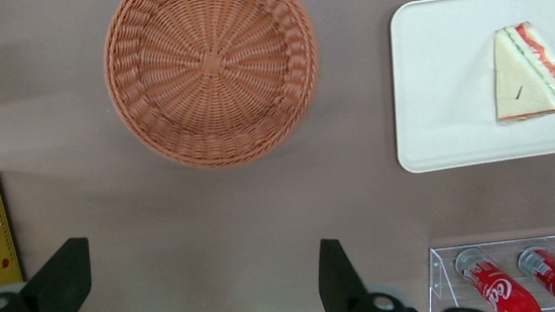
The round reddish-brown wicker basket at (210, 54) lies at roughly 570 millimeters from the camera.
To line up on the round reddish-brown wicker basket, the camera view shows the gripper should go up.
